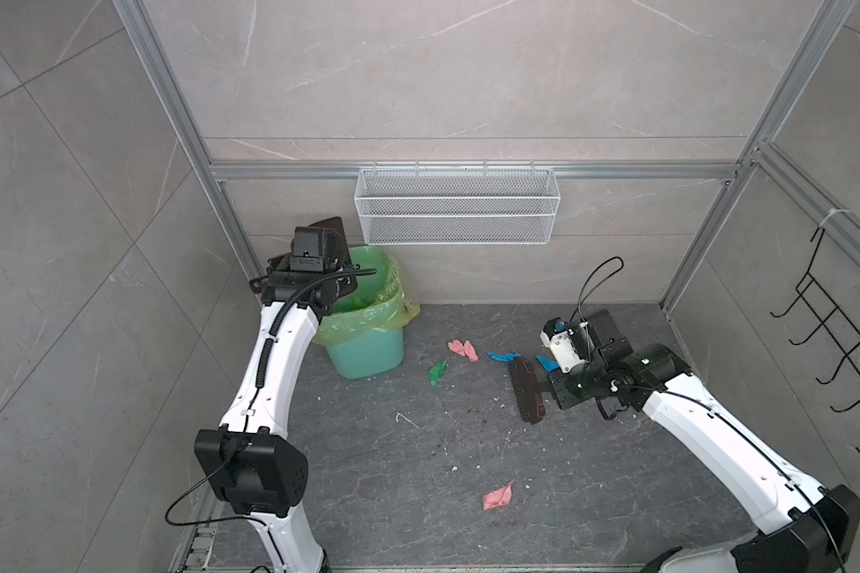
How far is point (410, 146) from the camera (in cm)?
90.8
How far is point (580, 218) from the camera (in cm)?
104.7
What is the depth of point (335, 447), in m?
0.95
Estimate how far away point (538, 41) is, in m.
0.75
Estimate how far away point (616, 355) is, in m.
0.59
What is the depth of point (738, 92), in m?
0.84
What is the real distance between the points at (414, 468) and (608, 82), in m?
0.88
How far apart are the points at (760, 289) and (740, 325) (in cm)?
9.7
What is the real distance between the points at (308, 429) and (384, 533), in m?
0.30
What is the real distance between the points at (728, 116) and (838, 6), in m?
0.20
